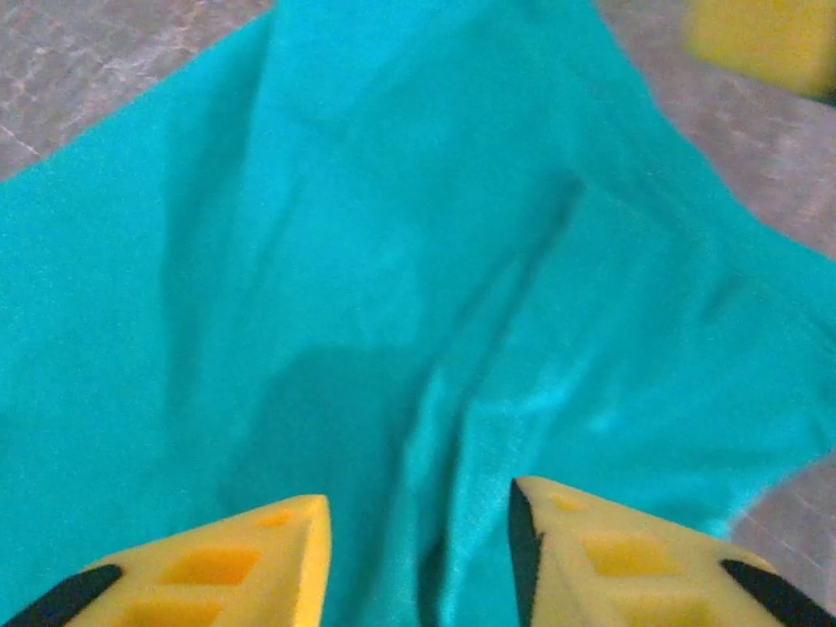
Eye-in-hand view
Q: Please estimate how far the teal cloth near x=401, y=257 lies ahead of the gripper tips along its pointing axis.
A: It's 74 millimeters.
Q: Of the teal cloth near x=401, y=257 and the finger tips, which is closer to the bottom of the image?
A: The finger tips are closer to the bottom edge than the teal cloth near x=401, y=257.
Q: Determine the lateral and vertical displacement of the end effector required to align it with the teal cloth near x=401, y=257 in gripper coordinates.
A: Move the gripper 5 millimeters left and 21 millimeters up.
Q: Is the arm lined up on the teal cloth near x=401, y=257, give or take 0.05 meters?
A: Yes.
